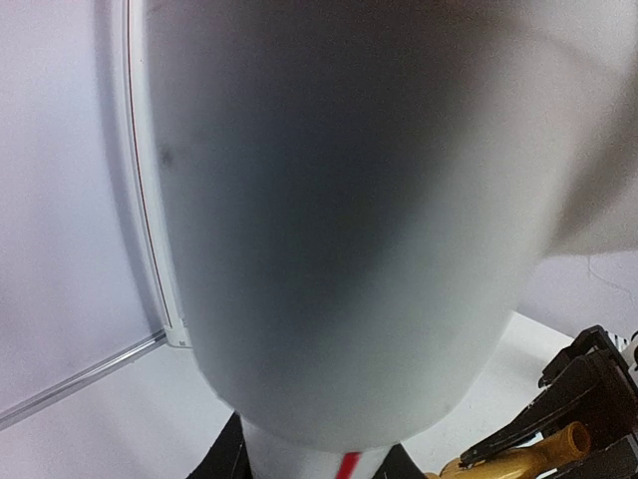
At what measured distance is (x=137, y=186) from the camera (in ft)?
1.498

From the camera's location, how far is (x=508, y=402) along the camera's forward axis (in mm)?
457

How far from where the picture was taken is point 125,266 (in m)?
0.482

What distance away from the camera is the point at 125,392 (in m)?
0.433

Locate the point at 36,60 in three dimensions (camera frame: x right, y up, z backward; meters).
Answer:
(-0.328, 0.207, -0.277)

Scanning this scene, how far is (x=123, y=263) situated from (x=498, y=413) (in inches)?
25.53

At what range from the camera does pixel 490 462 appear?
0.389ft

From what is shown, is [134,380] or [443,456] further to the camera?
[134,380]

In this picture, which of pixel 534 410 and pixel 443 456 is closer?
pixel 534 410

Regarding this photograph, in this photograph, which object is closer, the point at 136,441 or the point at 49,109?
the point at 49,109

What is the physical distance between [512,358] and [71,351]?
2.580 ft

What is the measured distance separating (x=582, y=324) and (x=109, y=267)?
0.961 m

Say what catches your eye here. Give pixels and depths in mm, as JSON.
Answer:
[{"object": "pipe", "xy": [538, 456], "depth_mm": 113}]

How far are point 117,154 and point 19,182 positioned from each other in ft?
0.479

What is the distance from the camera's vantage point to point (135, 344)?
0.524 meters

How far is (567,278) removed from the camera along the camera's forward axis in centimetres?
59.6

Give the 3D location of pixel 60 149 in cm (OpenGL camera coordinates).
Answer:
(-32.2, 10.8, -34.7)

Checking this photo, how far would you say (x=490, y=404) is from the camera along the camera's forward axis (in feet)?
1.493
